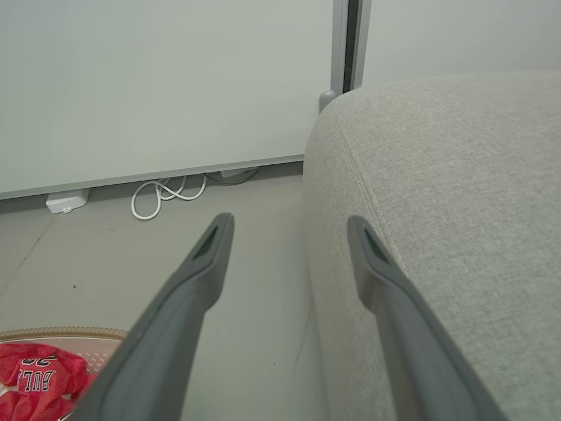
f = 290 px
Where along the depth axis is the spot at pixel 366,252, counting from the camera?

0.083 metres

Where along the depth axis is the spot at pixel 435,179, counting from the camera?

0.205 metres

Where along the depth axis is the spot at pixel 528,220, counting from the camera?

0.161 metres

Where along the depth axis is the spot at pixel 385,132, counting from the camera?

0.270 metres

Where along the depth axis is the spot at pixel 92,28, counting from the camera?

0.516 metres

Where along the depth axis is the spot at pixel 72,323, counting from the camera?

0.531 metres

